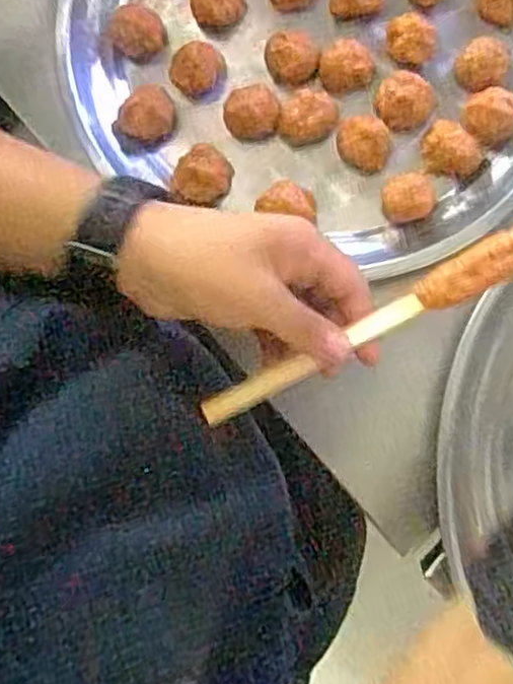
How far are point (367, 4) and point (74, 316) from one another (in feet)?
1.145

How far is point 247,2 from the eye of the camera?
559 mm

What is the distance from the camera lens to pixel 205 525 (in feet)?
1.261

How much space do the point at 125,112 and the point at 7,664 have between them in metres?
0.360

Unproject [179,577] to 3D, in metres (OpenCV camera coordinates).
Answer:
(-0.033, 0.106, 0.372)

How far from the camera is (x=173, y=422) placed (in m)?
0.382

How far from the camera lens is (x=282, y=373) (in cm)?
38.6

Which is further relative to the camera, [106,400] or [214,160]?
[214,160]

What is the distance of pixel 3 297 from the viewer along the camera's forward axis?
1.105 feet

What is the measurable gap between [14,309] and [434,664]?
24.3 cm

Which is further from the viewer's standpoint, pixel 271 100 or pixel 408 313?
pixel 271 100

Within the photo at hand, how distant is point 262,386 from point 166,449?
0.055 meters

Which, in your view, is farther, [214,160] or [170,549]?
[214,160]

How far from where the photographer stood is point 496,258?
14.09 inches

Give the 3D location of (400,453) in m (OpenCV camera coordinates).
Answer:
(0.105, 0.077, 0.533)

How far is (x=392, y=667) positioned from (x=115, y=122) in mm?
404

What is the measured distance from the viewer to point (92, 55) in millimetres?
562

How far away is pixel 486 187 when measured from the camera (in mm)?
508

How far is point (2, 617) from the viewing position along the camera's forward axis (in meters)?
0.331

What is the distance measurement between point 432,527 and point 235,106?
0.332 meters

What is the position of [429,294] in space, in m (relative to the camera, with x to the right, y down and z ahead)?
(0.090, -0.025, 0.369)
